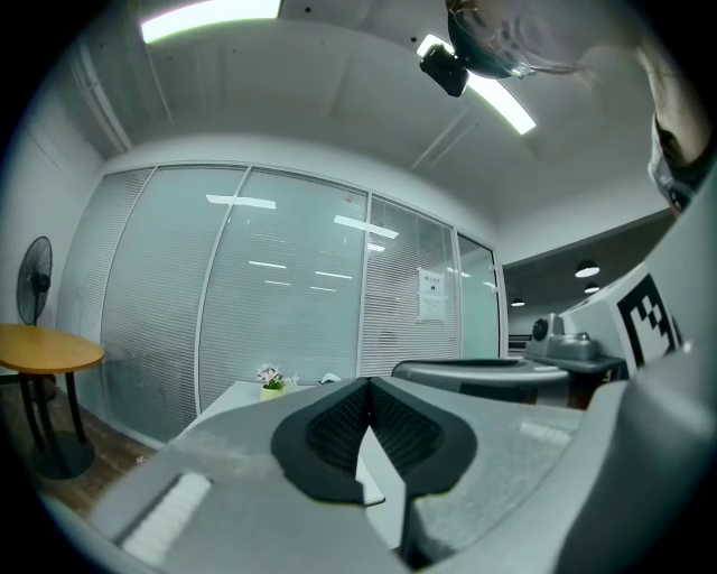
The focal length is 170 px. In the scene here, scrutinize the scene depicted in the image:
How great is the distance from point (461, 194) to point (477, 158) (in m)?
0.541

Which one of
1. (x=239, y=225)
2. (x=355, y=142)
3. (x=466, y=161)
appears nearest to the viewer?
(x=239, y=225)

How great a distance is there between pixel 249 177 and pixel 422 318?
181.2cm

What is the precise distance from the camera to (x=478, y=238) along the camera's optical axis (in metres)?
1.824

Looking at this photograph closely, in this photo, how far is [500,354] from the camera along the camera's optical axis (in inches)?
66.88

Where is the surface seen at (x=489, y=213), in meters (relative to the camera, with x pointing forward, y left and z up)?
(2.073, -1.928, 1.180)

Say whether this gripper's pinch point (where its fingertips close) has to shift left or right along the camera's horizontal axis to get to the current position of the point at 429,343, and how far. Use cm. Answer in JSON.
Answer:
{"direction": "right", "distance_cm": 56.4}

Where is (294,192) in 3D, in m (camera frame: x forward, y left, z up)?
(1.146, 0.522, 0.766)

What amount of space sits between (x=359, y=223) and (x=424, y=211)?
724 mm

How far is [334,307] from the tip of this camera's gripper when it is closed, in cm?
103.6

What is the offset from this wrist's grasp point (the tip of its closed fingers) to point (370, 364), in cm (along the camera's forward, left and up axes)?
(102.8, -5.3, -46.8)

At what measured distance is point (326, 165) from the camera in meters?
1.267

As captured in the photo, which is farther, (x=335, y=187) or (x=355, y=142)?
(x=355, y=142)

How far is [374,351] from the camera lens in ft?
3.823

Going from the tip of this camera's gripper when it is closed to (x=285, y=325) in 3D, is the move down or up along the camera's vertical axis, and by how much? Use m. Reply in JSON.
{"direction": "down", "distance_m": 0.163}

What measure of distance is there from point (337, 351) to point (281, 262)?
69.7 centimetres

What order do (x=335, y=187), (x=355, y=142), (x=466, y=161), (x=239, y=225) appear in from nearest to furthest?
(x=239, y=225) < (x=335, y=187) < (x=355, y=142) < (x=466, y=161)

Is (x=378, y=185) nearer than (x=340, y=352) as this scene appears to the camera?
No

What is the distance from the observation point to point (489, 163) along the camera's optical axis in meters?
1.589

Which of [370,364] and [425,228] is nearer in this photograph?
[370,364]

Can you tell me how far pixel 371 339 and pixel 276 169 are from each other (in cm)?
151.2

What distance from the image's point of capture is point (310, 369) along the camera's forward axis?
100.7cm

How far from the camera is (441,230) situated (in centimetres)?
162.0

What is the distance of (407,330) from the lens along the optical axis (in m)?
1.281

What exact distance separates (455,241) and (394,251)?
2.622 ft

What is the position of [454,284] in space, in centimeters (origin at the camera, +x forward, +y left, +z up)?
(154.8, -91.5, 7.0)

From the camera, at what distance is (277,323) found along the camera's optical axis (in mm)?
982
